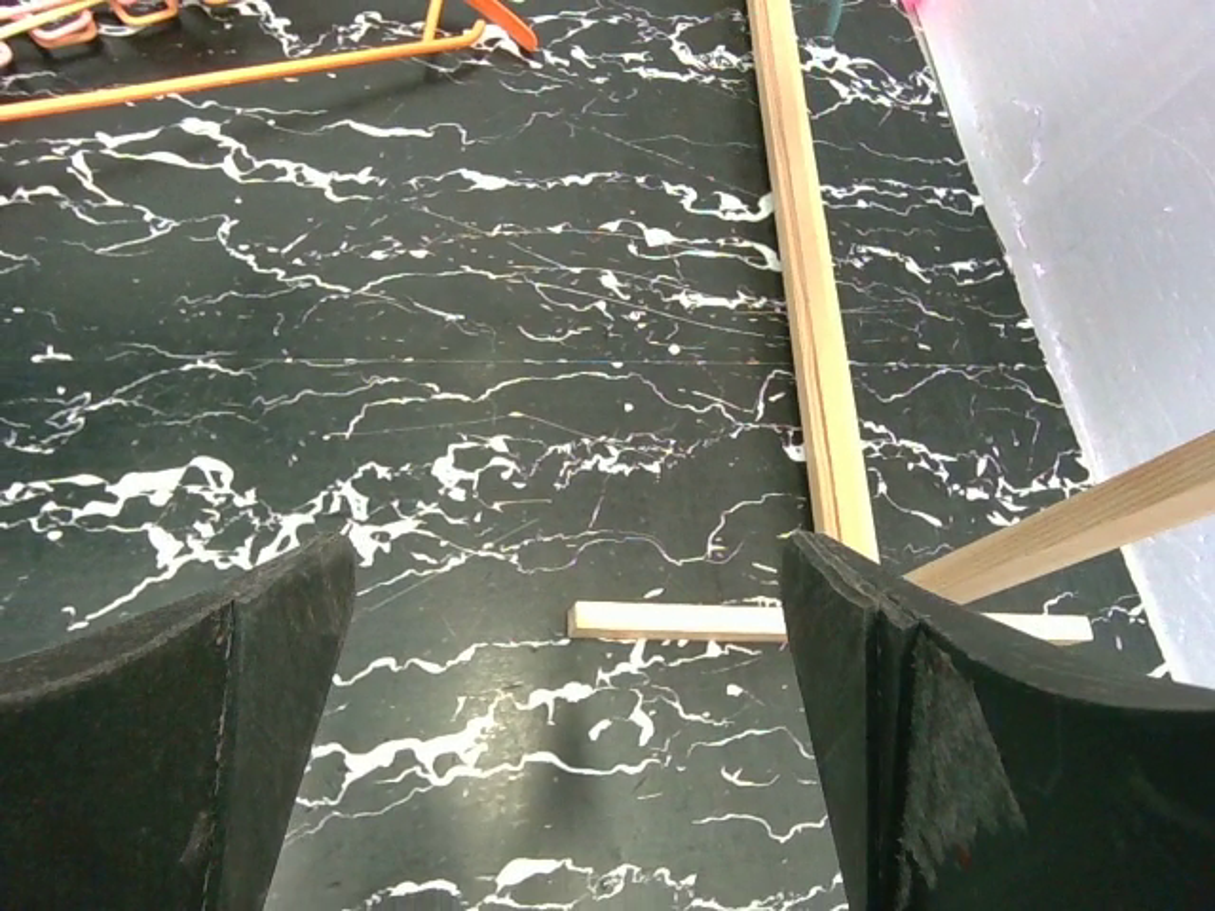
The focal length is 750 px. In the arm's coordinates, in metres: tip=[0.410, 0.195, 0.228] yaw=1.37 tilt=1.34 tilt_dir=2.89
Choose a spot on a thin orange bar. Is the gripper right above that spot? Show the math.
Thin orange bar: at (335, 61)
Where the gripper would land: (484, 702)
Offset right in the picture: about -0.113 m
Offset up in the picture: about 0.356 m
Picture right, in the arm's axes = (cos(yaw), sin(yaw)) = (cos(1.37), sin(1.37)) = (0.199, 0.980)
Picture up, in the arm's axes = (-sin(yaw), cos(yaw)) = (-0.980, 0.199)
Move = offset right * picture right + offset up * picture up = -0.113 * (0.199, 0.980) + 0.356 * (-0.980, 0.199) = (-0.371, -0.040) m
Goal = tip + move = (0.410, 0.195) + (-0.371, -0.040) = (0.039, 0.155) m
Length of the move = sqrt((-0.371)^2 + (-0.040)^2) = 0.373 m
Lined up (within 0.02 m)? 0.373 >= 0.02, so no
